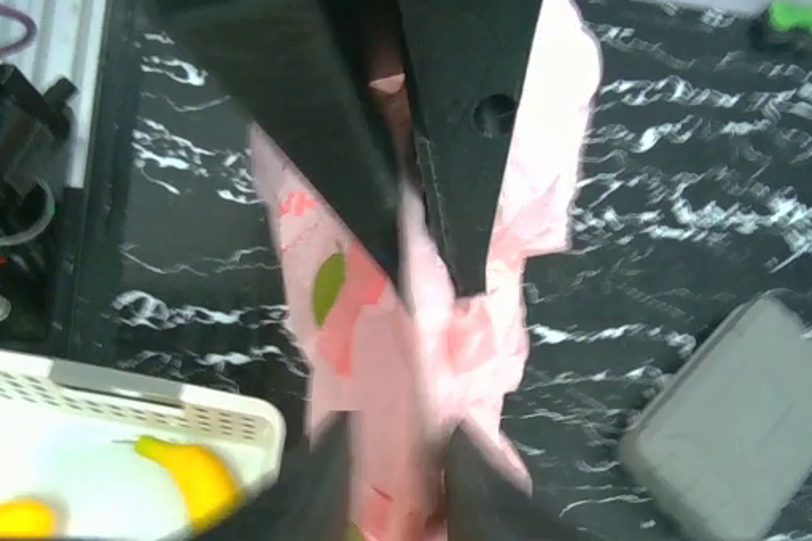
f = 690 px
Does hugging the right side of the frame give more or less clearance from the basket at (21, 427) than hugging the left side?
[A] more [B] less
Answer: [A]
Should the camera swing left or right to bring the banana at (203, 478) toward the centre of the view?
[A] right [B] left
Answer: [B]
